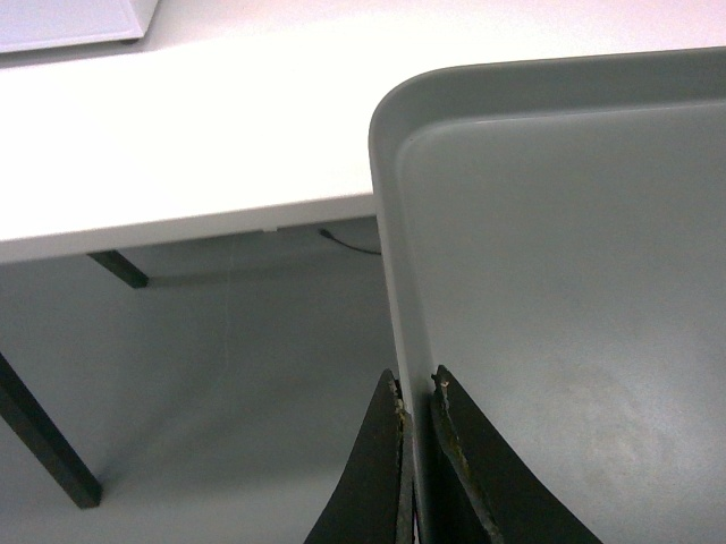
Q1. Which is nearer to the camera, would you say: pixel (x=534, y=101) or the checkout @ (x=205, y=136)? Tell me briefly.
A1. Pixel (x=534, y=101), it seems.

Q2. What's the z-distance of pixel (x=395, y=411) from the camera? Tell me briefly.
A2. Pixel (x=395, y=411) sits about 8.1 centimetres away.

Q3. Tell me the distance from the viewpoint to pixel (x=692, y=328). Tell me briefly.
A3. I'd estimate 11.3 centimetres.

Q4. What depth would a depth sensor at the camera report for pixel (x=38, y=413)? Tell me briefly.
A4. Close to 75.5 centimetres.

